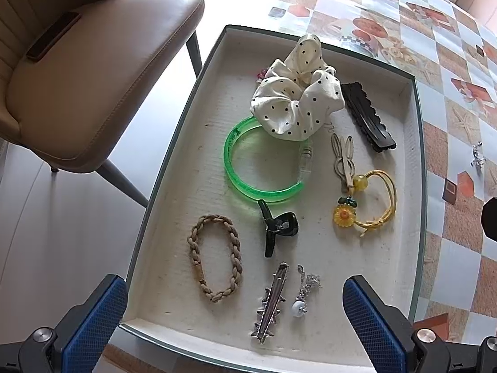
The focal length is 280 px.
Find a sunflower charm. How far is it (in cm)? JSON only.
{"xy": [343, 214], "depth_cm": 20.8}
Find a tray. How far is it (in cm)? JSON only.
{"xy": [168, 310], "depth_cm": 19.8}
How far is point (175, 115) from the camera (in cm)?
90.9
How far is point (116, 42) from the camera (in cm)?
45.3
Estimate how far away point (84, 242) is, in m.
0.796
